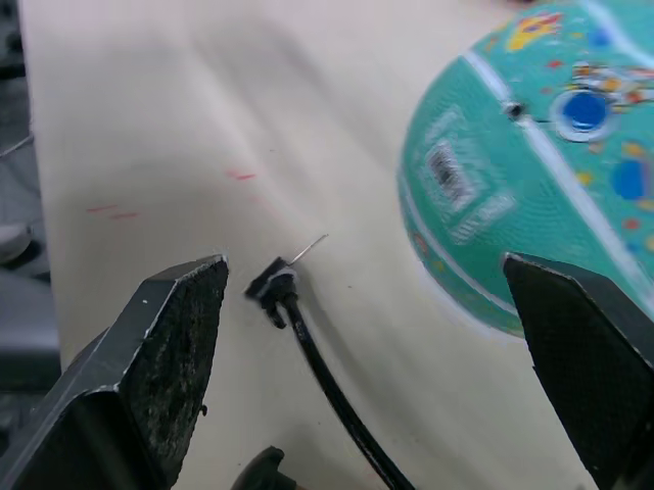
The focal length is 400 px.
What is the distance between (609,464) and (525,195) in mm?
111

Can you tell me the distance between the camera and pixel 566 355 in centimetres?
7.6

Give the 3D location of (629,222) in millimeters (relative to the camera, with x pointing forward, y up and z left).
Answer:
(141, 8, -109)

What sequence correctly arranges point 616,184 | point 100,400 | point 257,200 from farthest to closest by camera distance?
1. point 257,200
2. point 616,184
3. point 100,400

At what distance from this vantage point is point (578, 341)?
7.2cm

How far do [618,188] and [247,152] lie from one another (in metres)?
0.244

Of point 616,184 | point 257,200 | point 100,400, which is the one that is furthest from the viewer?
point 257,200

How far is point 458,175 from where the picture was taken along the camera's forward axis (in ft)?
0.581

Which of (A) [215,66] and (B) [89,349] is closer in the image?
(B) [89,349]

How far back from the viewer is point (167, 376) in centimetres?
6.7

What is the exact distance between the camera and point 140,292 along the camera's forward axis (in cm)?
7.0

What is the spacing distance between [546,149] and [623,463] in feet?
0.394

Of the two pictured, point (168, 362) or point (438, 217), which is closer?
point (168, 362)

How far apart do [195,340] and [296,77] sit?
35.4 cm

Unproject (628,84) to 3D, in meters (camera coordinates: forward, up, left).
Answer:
(0.147, 0.060, -0.114)

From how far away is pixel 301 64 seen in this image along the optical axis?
0.399 meters

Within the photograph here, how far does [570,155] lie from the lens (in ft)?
0.486

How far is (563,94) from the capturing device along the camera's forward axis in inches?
6.01

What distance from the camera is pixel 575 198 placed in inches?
5.75

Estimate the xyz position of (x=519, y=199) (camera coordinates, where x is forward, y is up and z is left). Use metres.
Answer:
(0.157, 0.017, -0.076)

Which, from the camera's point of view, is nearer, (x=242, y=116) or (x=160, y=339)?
(x=160, y=339)

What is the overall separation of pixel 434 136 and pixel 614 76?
0.237 feet

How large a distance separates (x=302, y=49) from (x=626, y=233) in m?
0.368
